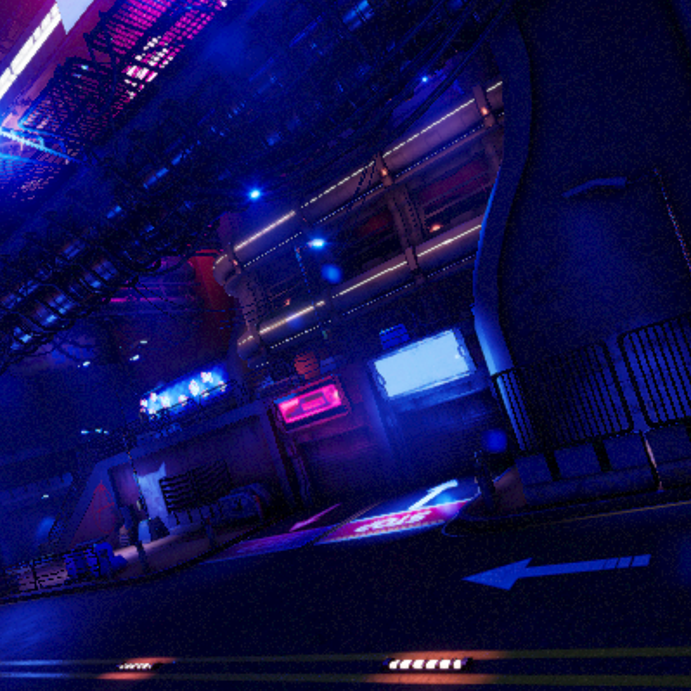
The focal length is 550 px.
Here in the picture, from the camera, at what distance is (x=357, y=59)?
13858 mm

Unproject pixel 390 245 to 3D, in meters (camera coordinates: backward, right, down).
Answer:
(-26.41, 2.22, -4.70)

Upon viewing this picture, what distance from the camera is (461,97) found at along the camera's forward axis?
22.7 metres

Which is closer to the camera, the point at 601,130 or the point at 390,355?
the point at 601,130

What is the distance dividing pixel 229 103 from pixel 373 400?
10.5 meters

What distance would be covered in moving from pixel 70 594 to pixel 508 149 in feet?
70.0

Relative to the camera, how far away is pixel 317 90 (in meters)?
14.3

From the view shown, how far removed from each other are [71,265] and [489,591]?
19.3m

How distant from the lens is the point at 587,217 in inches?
542

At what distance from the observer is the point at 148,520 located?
27.5m

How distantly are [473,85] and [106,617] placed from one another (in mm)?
22178

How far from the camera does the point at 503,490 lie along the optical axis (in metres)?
13.2

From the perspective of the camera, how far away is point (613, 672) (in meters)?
5.05

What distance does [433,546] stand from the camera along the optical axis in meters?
11.2

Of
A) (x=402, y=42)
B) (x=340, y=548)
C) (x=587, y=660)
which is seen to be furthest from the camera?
(x=340, y=548)

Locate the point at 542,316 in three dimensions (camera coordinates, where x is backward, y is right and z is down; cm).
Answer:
(-1461, 534, -77)

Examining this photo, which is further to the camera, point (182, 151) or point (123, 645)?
point (182, 151)

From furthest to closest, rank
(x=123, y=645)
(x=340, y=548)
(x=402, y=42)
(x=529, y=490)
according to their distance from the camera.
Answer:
(x=340, y=548) → (x=402, y=42) → (x=123, y=645) → (x=529, y=490)

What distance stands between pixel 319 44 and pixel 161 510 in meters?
23.3

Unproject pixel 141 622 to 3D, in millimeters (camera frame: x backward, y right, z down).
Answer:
(-13186, -4804, 6601)

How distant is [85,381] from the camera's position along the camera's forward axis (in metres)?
47.2

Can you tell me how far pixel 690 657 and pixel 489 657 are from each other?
2.13m

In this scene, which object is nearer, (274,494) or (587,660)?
(587,660)
